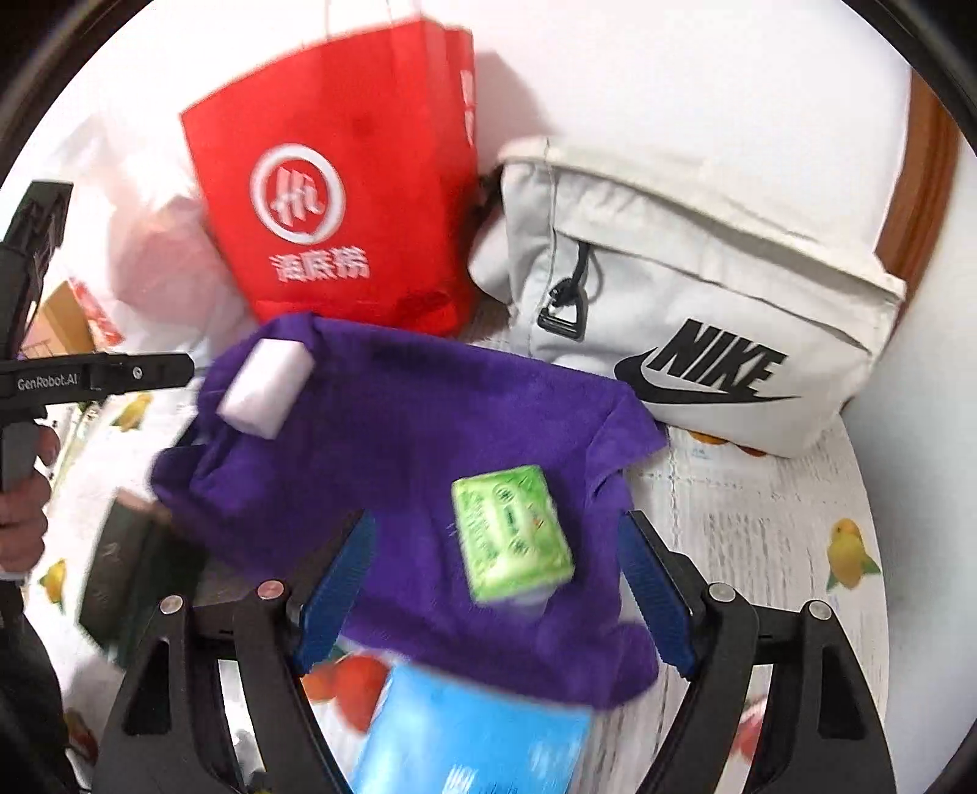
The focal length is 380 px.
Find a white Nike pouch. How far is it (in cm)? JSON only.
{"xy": [689, 305], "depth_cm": 20.0}
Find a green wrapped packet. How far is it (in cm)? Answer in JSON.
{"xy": [509, 535], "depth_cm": 19.4}
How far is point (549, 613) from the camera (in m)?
0.183
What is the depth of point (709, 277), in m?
0.191
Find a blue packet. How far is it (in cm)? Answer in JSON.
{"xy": [482, 733], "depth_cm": 10.9}
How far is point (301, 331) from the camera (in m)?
0.303
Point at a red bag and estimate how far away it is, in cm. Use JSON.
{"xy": [342, 208], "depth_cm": 22.8}
